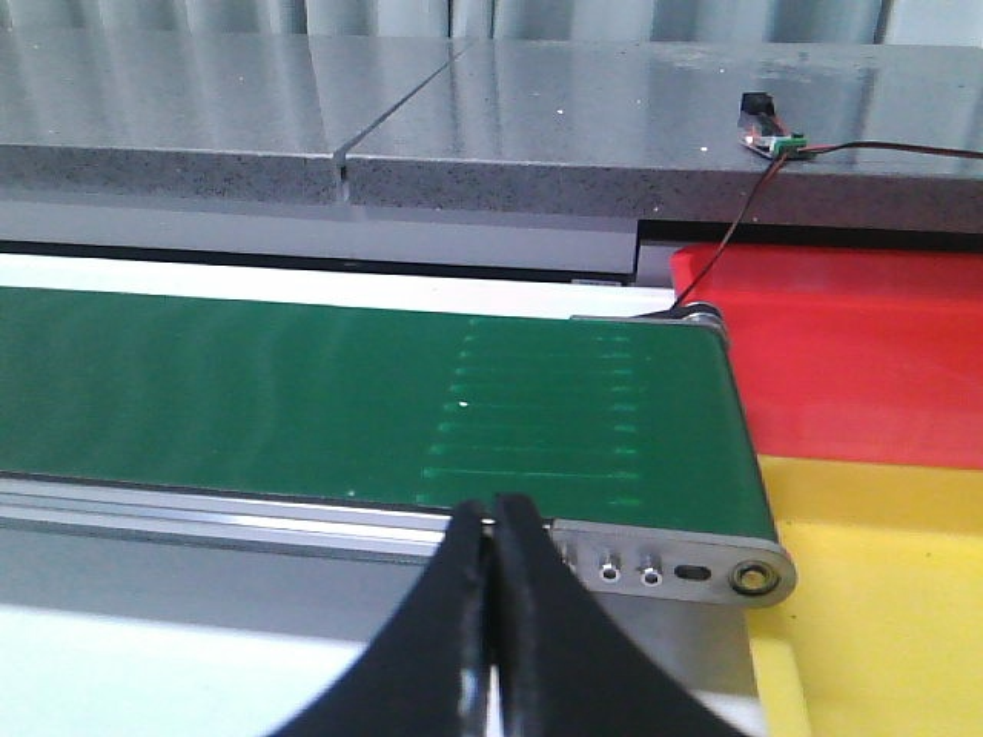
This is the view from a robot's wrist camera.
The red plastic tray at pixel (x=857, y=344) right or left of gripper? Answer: Right.
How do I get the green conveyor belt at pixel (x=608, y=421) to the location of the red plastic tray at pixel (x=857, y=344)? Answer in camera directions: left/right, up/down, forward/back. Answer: 190 mm right, 33 mm up, 184 mm forward.
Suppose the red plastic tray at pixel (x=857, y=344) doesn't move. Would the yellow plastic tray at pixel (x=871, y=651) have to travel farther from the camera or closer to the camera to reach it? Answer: Farther.
